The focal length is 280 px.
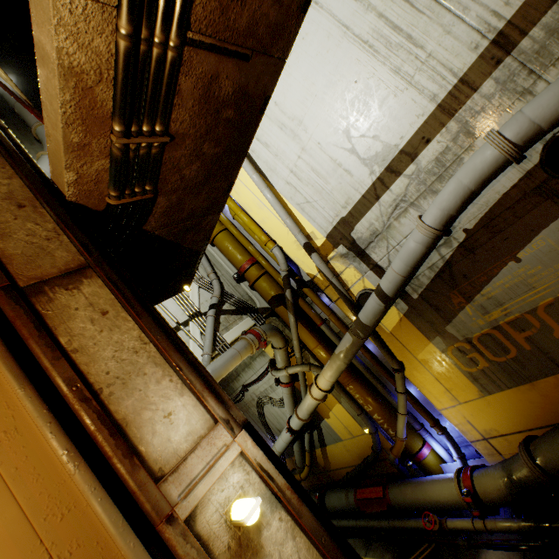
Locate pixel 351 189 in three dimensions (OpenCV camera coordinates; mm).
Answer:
(1725, -2143, 6691)

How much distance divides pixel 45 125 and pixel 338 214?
610 cm

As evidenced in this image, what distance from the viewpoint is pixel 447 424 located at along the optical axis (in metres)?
8.16

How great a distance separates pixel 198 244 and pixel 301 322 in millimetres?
5617

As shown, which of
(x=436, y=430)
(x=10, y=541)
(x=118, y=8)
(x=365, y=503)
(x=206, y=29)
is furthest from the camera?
(x=365, y=503)

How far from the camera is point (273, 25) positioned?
2344 millimetres

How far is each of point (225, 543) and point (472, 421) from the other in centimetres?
813

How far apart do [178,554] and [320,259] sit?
6633mm

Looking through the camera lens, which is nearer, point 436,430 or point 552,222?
point 552,222

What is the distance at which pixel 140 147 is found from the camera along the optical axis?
2275 mm

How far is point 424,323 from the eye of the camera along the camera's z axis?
6922 mm

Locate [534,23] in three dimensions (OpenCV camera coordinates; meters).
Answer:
(3.78, -3.80, 4.14)

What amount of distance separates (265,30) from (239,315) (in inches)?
307

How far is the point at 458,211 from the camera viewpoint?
4.64m

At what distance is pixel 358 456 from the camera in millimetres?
10367

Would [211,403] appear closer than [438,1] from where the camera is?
Yes

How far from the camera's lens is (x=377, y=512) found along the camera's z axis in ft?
28.2

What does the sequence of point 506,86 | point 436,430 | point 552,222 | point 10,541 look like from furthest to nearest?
point 436,430
point 552,222
point 506,86
point 10,541

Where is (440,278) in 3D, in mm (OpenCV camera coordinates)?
(3624, -29, 6285)

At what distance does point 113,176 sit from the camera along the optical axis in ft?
7.52

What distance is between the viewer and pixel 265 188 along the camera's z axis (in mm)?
7516

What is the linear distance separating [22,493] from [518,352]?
783cm
